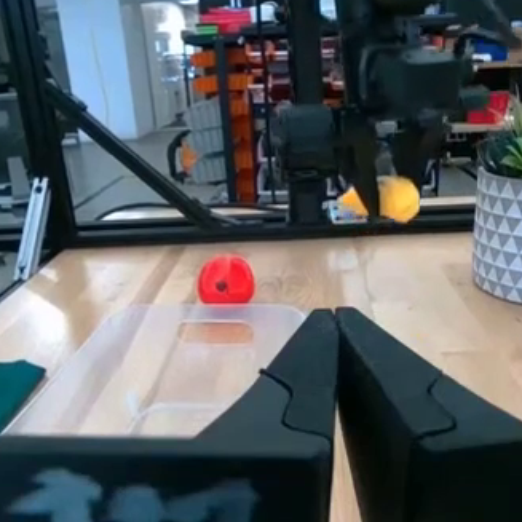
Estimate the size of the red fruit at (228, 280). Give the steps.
Actual span ≈ 5.5 cm
Endpoints: (198, 280), (253, 280)
Span in pixels = 253 − 198 = 55 px
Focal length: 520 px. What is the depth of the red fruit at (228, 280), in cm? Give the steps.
Depth = focal length × actual span ÷ span in pixels = 520 × 5.5 ÷ 55 = 52.0 cm
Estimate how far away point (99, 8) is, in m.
4.681
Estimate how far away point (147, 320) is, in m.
0.532
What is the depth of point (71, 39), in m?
4.753
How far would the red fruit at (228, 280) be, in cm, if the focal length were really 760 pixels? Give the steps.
Depth = focal length × actual span ÷ span in pixels = 760 × 5.5 ÷ 55 = 76.0 cm
